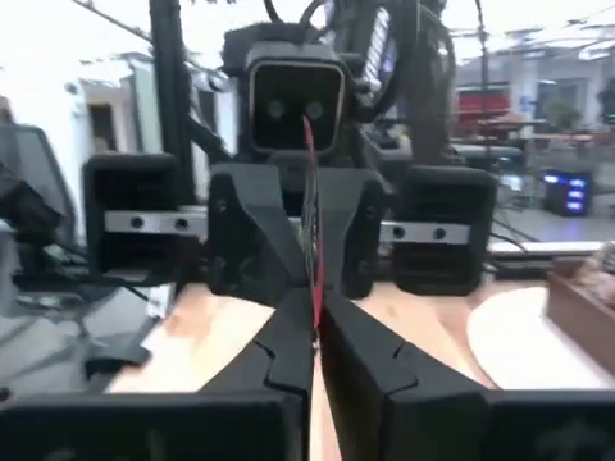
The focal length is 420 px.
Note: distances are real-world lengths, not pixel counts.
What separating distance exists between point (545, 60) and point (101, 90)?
4.383m

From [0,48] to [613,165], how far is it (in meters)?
5.784

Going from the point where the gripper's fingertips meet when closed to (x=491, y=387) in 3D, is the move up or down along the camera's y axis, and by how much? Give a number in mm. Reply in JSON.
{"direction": "down", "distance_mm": 112}

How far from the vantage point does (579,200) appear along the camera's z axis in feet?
14.233

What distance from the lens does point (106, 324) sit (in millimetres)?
1828

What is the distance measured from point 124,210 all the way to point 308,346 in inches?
5.94

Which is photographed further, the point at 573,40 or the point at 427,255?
the point at 573,40

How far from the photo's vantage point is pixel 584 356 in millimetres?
399

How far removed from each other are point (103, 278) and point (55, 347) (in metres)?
2.243

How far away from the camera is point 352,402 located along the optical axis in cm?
7.5

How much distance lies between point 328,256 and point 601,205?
5.294m

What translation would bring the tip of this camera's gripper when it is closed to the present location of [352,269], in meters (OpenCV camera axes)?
(0.018, -0.002, 0.078)

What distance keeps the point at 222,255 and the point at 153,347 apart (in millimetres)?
291

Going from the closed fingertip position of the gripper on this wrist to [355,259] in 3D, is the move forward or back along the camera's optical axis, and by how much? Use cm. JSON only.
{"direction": "forward", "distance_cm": 7.7}

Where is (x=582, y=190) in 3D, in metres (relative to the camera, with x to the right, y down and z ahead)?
(2.701, -0.398, 4.312)

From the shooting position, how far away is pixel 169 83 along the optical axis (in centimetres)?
52.8

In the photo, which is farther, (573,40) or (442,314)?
(573,40)

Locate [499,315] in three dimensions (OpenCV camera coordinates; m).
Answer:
(0.213, 0.095, 0.481)

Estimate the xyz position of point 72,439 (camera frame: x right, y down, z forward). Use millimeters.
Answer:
(-21, 18, 34)

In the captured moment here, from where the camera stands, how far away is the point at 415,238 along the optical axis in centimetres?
20.6

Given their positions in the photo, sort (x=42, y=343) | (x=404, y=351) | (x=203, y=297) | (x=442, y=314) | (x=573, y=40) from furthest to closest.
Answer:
1. (x=573, y=40)
2. (x=42, y=343)
3. (x=203, y=297)
4. (x=442, y=314)
5. (x=404, y=351)

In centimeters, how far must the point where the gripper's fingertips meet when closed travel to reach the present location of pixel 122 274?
12.2

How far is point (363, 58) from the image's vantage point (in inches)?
13.39

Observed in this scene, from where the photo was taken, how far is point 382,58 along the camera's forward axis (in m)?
0.362

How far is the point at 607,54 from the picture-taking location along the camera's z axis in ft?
14.087

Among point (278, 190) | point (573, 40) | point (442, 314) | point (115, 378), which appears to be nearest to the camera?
point (278, 190)

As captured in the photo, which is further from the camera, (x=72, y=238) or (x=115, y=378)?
(x=72, y=238)
